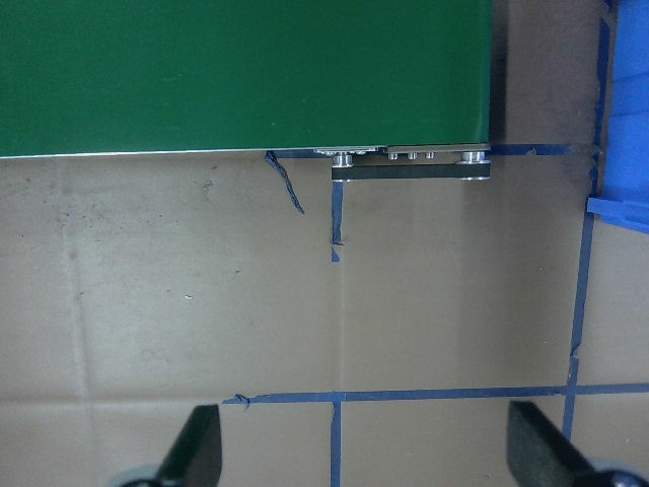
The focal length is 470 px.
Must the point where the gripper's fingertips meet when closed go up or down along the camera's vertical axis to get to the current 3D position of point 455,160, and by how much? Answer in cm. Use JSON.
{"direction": "up", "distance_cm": 12.3}

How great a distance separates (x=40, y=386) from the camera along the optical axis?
1.514 ft

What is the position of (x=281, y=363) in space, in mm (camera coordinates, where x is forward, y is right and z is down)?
(465, -45, 119)

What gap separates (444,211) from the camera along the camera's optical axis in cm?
44.2

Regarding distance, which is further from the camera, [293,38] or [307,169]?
[307,169]

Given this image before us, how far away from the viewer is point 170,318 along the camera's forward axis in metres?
0.453

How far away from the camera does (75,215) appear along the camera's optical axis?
432 mm

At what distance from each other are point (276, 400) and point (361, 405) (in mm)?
86

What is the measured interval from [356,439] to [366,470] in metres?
0.037

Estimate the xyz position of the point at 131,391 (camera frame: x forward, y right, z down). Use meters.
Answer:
(0.466, -0.193, 0.146)

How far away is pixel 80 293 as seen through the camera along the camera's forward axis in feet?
1.462

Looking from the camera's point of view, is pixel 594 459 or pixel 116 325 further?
pixel 594 459

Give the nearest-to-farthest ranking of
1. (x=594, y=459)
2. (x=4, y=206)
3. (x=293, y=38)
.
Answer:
(x=293, y=38), (x=4, y=206), (x=594, y=459)

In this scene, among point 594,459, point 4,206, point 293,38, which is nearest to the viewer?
point 293,38

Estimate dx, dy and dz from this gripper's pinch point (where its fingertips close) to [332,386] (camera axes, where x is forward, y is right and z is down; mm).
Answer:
(311, -6, 85)

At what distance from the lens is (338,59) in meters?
0.351

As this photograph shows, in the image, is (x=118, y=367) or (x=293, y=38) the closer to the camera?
(x=293, y=38)

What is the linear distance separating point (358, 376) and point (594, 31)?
0.385 m

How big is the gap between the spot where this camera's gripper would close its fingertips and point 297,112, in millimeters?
254

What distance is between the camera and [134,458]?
47.9cm

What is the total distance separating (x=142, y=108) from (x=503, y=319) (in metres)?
0.375

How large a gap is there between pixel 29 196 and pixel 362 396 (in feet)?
1.200

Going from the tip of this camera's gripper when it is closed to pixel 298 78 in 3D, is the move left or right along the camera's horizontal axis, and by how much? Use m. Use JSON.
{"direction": "left", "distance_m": 0.033}

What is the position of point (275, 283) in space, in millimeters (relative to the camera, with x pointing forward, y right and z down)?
(451, -49, 38)

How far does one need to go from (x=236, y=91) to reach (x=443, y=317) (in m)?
0.281

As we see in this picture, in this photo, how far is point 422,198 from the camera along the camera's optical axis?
0.439m

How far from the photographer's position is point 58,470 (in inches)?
18.86
